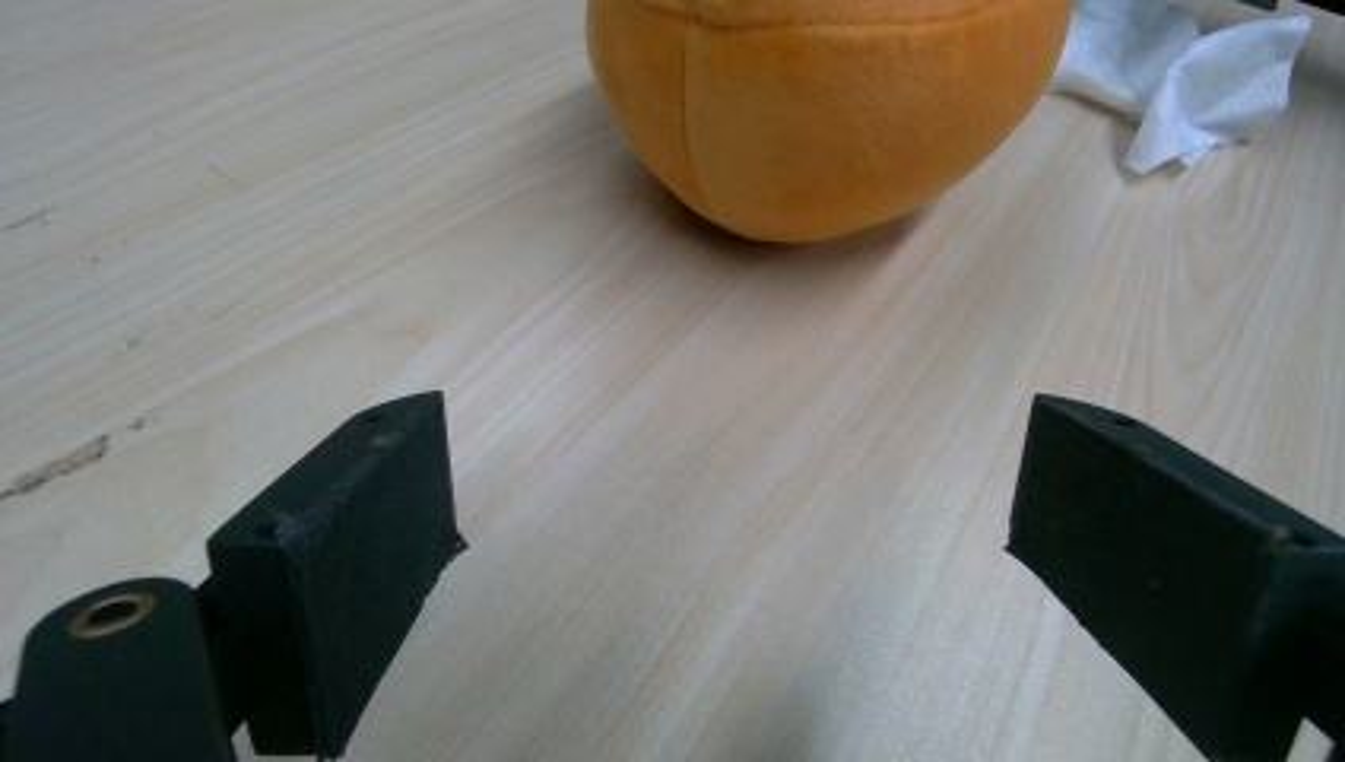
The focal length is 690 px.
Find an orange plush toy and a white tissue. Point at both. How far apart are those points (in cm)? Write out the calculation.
Orange plush toy: pixel (810, 112), depth ~ 14.9 cm
White tissue: pixel (1187, 80), depth ~ 27.5 cm
Gap in the image plane ~ 18.8 cm
Depth gap = 27.5 - 14.9 = 12.6 cm
Straight-line distance = sqrt(gap in the image plane**2 + depth gap**2) = sqrt(18.8**2 + 12.6**2) = 22.6 cm
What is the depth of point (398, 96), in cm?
24.2
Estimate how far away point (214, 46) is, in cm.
24.9
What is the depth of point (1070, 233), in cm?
23.7
